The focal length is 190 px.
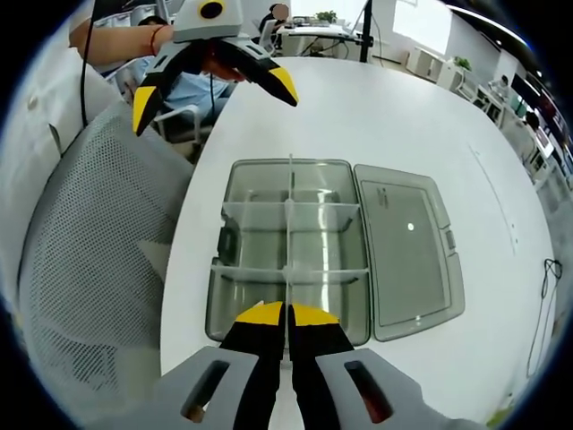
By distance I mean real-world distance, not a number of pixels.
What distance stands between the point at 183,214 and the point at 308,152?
179mm

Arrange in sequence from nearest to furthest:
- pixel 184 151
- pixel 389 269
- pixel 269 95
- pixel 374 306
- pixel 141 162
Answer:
pixel 374 306, pixel 389 269, pixel 141 162, pixel 269 95, pixel 184 151

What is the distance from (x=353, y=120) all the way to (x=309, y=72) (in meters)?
0.27

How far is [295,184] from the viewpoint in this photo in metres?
0.20

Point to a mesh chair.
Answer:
(90, 251)

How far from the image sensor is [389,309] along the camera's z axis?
4.90 inches

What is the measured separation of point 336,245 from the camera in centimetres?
18.0

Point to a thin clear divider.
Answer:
[292, 231]

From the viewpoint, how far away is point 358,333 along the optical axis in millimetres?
107

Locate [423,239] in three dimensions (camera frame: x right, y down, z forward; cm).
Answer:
(13.9, 2.1, 15.5)

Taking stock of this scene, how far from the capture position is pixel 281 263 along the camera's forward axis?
17.5cm

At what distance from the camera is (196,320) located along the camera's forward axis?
0.15 m

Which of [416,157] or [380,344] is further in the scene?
[416,157]

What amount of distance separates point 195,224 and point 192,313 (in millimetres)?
98

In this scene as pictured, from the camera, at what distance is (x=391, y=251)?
0.491 feet

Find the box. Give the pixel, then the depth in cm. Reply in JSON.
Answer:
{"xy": [214, 296], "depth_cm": 12.2}

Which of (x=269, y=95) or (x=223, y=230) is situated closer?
(x=223, y=230)

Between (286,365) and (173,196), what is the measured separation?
0.24m

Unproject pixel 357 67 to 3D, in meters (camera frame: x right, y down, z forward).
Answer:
(0.234, -0.503, 0.447)

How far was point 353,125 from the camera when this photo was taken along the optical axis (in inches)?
10.70
